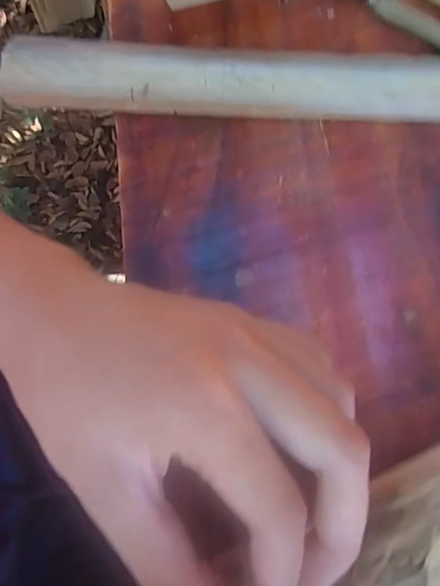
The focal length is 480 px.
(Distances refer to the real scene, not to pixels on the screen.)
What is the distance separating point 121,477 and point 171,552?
0.03 m

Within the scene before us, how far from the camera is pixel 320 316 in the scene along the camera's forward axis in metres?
0.24

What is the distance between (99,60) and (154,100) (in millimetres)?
37

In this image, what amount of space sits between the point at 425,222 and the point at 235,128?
0.359ft

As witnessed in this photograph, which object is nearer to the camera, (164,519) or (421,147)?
(164,519)

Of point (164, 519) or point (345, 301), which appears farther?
point (345, 301)

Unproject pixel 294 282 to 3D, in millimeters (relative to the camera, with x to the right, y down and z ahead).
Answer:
(37, -8, 240)

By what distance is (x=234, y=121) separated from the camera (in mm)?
248

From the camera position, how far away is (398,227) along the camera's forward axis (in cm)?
24.2

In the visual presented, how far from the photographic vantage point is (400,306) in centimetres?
23.6

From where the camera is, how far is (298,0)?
0.26 meters

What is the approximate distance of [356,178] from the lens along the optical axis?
24.4cm

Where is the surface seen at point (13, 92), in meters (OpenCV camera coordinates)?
(-0.110, -0.107, 0.237)

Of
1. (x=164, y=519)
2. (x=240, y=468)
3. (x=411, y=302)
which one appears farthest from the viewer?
(x=411, y=302)

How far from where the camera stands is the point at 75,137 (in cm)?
116.7

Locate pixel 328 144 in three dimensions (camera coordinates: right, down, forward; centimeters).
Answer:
(5.8, -8.1, 24.7)

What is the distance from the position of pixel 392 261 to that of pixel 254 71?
0.12 metres

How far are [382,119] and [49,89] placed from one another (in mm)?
178

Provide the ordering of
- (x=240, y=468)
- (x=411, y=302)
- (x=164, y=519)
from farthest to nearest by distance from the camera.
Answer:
(x=411, y=302)
(x=164, y=519)
(x=240, y=468)

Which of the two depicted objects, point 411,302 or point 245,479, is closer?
point 245,479

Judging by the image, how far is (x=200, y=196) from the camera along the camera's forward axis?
0.24 m

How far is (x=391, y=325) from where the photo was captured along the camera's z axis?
23.6 centimetres

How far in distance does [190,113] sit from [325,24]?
0.10 meters
